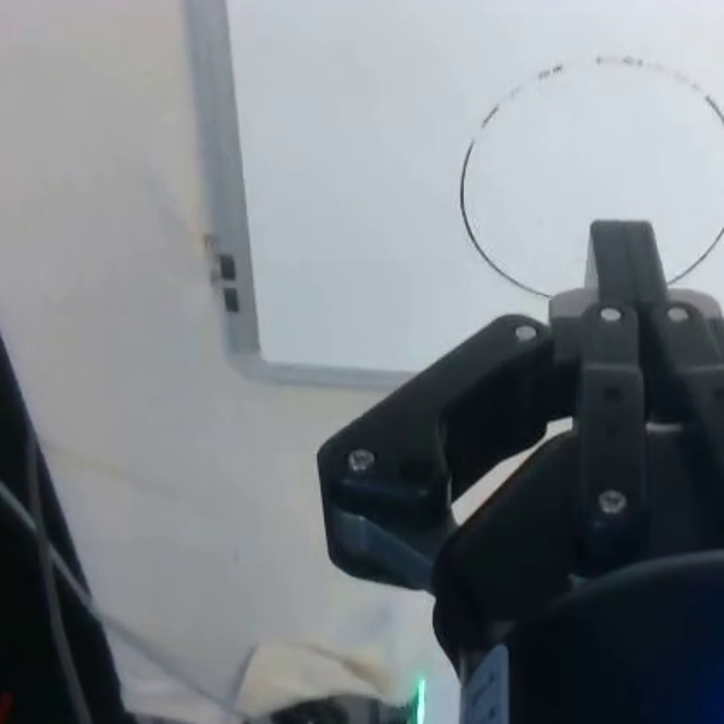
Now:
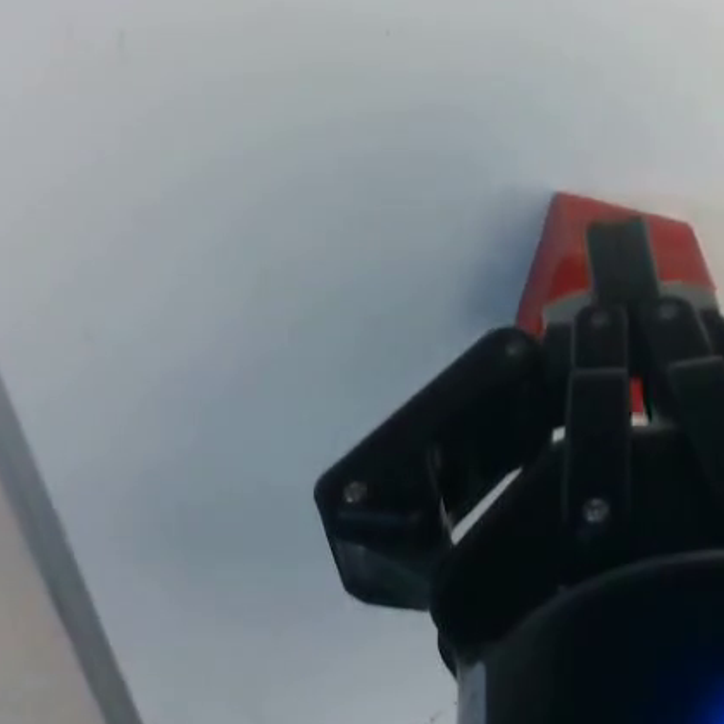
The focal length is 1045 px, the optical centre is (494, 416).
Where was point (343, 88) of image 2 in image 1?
out of view
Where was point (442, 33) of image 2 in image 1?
out of view
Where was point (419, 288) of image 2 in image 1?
out of view
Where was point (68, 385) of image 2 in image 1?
out of view
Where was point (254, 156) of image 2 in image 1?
out of view
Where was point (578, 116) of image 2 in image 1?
out of view
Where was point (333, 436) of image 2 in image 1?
out of view
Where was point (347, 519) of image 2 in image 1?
moved
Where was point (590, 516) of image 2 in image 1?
moved
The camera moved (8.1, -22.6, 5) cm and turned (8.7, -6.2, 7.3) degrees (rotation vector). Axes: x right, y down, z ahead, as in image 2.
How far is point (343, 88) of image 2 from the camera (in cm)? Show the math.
Match in image 1: out of view, so can't triangulate
Estimated depth ≈ 33.8 cm
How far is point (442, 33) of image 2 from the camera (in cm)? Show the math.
Match in image 1: out of view, so can't triangulate
Estimated depth ≈ 32.8 cm
